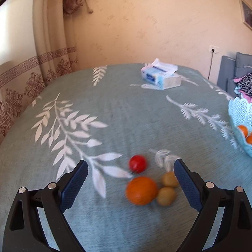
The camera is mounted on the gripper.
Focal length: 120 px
* **true width of the red tomato near (138,164):** 1 inch.
* **distance from camera to the tissue box near (160,76):** 13 inches.
* **the red tomato near (138,164) to the tissue box near (160,76) dist:** 11 inches.
* **depth to the red tomato near (138,164):** 6 inches.
